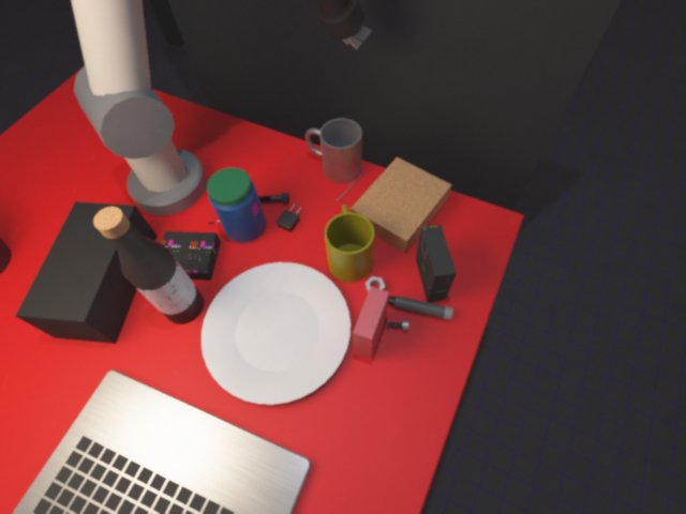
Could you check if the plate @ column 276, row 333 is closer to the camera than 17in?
No.
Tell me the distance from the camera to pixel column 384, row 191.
I'd say 27.8in.
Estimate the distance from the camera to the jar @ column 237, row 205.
It's about 24.7in away.
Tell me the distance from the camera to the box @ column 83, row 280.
Roughly 23.1in from the viewpoint.
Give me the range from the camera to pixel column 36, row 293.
That's 22.7in.
